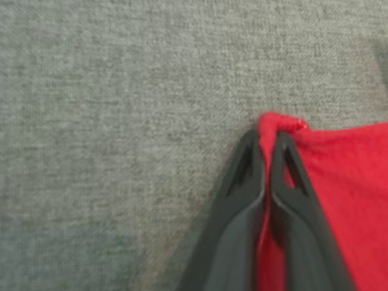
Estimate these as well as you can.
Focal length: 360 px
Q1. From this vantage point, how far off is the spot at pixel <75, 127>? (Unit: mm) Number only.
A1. 85

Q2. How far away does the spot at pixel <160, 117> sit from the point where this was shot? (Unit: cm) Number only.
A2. 8.8

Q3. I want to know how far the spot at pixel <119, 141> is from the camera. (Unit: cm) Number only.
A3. 8.5

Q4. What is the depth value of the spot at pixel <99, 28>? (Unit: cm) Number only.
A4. 9.2

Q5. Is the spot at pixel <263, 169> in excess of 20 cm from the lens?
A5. No

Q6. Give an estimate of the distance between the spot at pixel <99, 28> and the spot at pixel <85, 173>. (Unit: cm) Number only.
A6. 3.7

